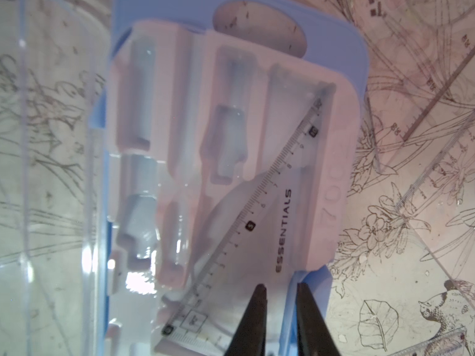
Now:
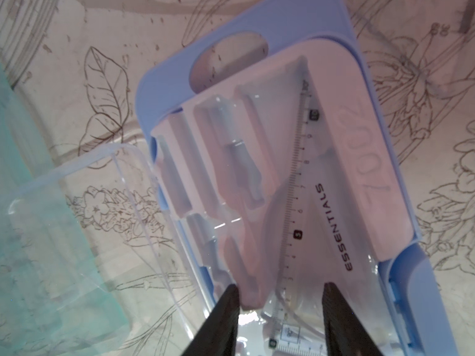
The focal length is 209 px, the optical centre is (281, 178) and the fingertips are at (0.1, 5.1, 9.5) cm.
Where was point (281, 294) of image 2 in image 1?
[203, 278]
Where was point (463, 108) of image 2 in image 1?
[383, 185]
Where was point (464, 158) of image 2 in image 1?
[369, 216]
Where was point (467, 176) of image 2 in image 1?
[366, 228]
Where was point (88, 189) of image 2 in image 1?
out of view
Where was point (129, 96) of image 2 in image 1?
out of view
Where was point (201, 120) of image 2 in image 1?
[218, 64]
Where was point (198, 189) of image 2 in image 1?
[170, 133]
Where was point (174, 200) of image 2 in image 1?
[120, 125]
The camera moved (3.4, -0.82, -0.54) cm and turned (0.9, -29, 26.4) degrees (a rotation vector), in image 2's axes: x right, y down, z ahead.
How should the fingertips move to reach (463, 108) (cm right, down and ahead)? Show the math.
Match in image 1: (383, 185)
Lens distortion: small
Corrected for the turn = (383, 185) rotated by (-0.9, 29, -26.4) degrees = (560, 88)
Parallax in x = 560 - 463 = 97 px
Pixels from centre = 560 - 281 = 279 px
Depth = (focal length * move right - pixels from centre * move ahead) / parallax = (209 * 3.4 - 279 * (-0.54)) / 97 = (710.6 - (-150.66)) / 97 = 861.26 / 97 = 8.9 cm
Right of the camera ~ 7.8 cm
Down from the camera ~ -2.8 cm
From the fingertips = (right, down, depth) - fingertips = (7.8, -2.8, 8.9) - (0.1, 5.1, 9.5) = (7.7, -7.9, -0.6) cm
Between the fingers? no
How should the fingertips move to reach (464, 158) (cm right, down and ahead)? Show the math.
Match in image 1: (369, 216)
Lens distortion: small
Corrected for the turn = (369, 216) rotated by (-0.9, 29, -26.4) degrees = (558, 141)
Parallax in x = 558 - 464 = 94 px
Pixels from centre = 558 - 281 = 277 px
Depth = (focal length * move right - pixels from centre * move ahead) / parallax = (209 * 3.4 - 277 * (-0.54)) / 94 = (710.6 - (-149.58)) / 94 = 860.18 / 94 = 9.2 cm
Right of the camera = (x - centre x) * depth / focal length = (464 - 281) * 9.2 / 209 = 8.1 cm
Down from the camera = (y - centre y) * depth / focal length = (158 - 178) * 9.2 / 209 = -0.9 cm
From the fingertips = (right, down, depth) - fingertips = (8.1, -0.9, 9.2) - (0.1, 5.1, 9.5) = (8.0, -6.0, -0.3) cm
Between the fingers? no
